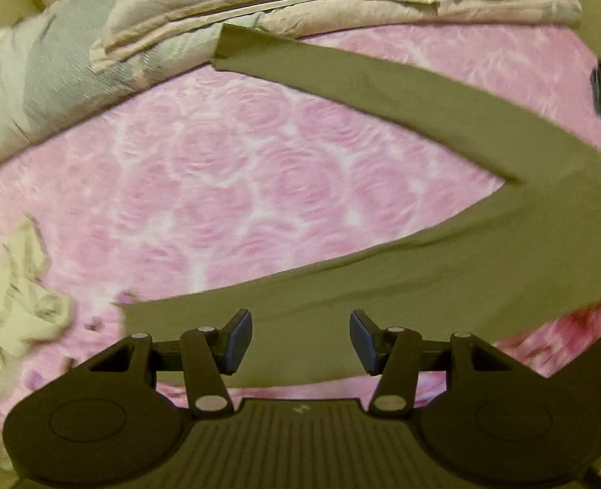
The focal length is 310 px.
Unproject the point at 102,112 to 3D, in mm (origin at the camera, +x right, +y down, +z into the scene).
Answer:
(-440, -292, 530)

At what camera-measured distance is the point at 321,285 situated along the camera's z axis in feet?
1.19

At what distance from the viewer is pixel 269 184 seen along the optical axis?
425 millimetres

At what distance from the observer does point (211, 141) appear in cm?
46.3

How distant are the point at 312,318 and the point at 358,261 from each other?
0.09 meters

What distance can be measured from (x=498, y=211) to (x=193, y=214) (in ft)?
1.43

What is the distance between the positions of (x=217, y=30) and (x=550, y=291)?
0.72m

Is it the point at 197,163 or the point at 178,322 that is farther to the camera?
the point at 197,163

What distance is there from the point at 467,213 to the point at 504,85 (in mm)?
357

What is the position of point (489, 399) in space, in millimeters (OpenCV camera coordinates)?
(44, 36, 54)

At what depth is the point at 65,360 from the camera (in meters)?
0.36

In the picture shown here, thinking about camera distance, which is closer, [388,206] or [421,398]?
[421,398]

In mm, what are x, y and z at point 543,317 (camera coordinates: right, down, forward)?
(335, 101, 315)

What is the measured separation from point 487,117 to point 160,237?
0.57 meters

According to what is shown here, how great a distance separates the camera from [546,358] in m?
0.30

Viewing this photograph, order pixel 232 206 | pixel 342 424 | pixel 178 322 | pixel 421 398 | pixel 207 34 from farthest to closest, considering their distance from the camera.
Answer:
pixel 207 34
pixel 232 206
pixel 178 322
pixel 421 398
pixel 342 424

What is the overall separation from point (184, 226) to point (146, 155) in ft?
0.57

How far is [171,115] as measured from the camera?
0.50 meters

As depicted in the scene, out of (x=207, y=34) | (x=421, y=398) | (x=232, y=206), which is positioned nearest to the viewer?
(x=421, y=398)

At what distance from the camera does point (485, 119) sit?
428 mm

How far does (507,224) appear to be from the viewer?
0.36 m

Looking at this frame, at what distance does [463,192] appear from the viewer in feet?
1.29

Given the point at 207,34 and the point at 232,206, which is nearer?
the point at 232,206
